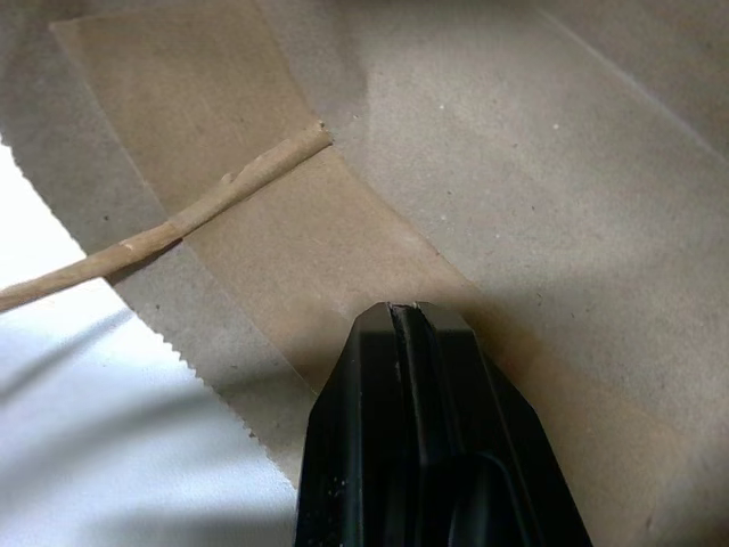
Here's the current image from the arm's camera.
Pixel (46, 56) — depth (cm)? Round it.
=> 10 cm
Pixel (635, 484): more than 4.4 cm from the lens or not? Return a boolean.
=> True
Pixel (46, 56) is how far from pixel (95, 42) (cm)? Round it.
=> 1 cm
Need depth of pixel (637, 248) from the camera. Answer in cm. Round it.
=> 11 cm
